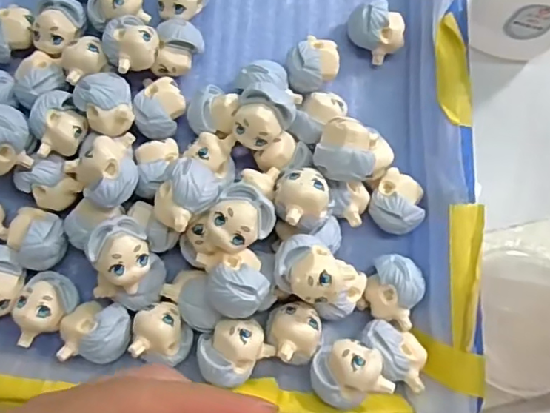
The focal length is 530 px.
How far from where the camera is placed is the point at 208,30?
253 millimetres

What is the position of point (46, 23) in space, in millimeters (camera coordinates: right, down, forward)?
(-105, -84, 224)

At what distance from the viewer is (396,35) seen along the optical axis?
0.25 m

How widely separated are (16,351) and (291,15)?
198 millimetres

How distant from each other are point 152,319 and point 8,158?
0.09 m

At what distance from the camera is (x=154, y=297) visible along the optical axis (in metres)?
0.22

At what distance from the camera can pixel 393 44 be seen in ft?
0.83

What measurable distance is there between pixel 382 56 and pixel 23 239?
0.605ft

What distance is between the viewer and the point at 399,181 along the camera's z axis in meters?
0.24

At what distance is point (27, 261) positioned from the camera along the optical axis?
0.21 metres

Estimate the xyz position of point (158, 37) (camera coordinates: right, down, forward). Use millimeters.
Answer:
(-53, -77, 229)

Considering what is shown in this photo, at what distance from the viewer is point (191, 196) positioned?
207 millimetres

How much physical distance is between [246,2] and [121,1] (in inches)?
2.53

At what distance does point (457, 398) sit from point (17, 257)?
18.3cm

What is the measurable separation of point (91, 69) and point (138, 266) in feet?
0.29

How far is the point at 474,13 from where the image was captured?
0.861 feet

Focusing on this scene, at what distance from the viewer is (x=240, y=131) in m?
0.22

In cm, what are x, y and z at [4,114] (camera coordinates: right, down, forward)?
(-10.8, -3.7, 19.8)
